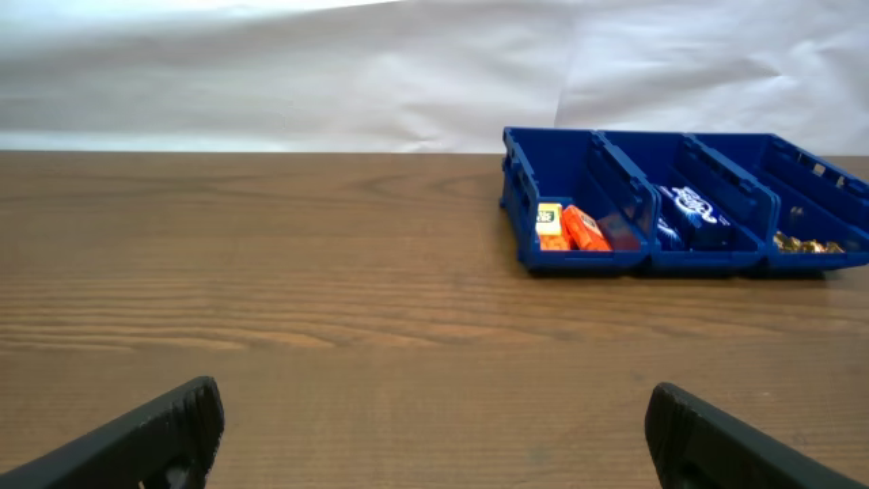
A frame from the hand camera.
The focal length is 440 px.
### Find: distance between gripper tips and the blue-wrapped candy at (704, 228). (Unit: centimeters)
Roughly 37.4 centimeters.

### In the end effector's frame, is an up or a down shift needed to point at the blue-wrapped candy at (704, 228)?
Down.

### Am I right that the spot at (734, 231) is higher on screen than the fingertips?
Yes.

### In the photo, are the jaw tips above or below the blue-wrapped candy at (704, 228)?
Below.

